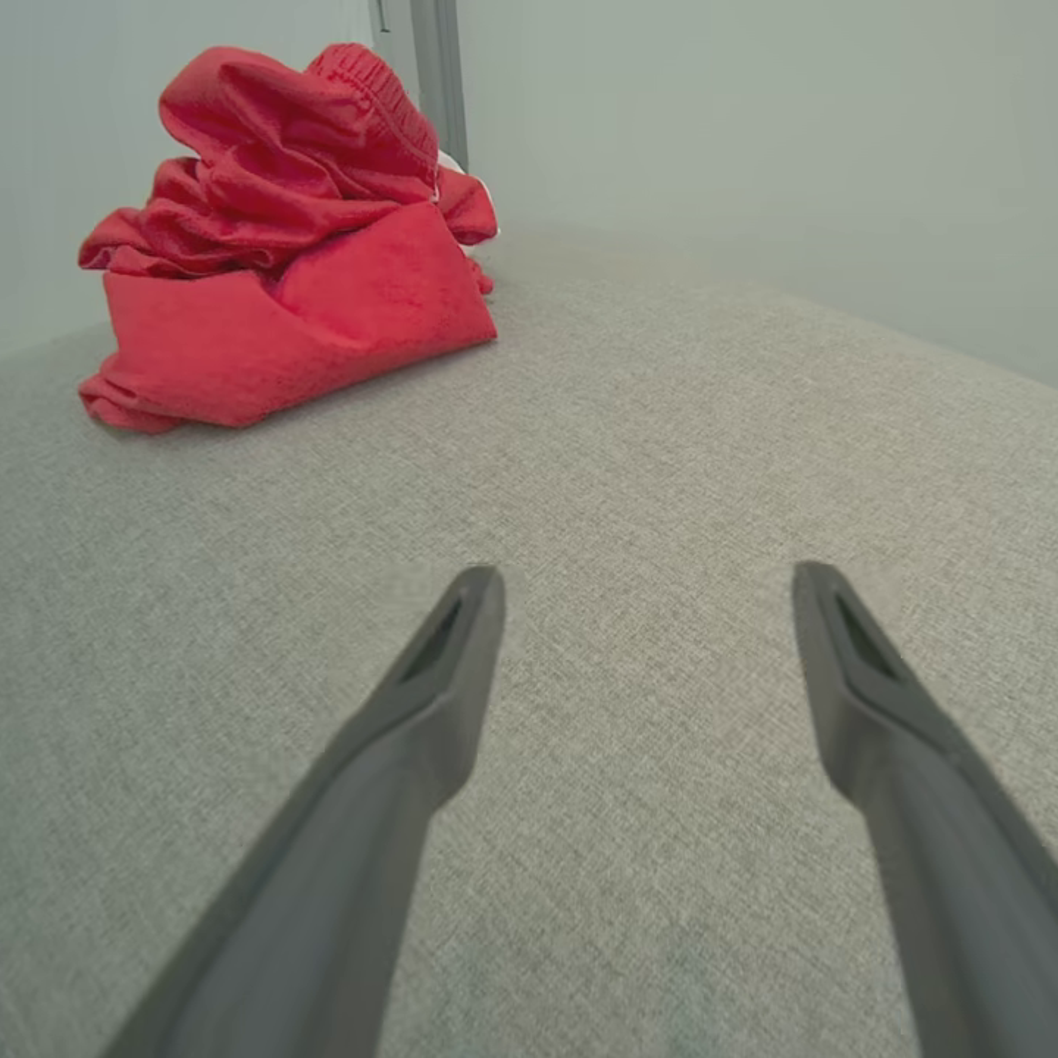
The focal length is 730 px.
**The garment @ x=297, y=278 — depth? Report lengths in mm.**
319 mm.

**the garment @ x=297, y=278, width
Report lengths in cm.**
19.5 cm.

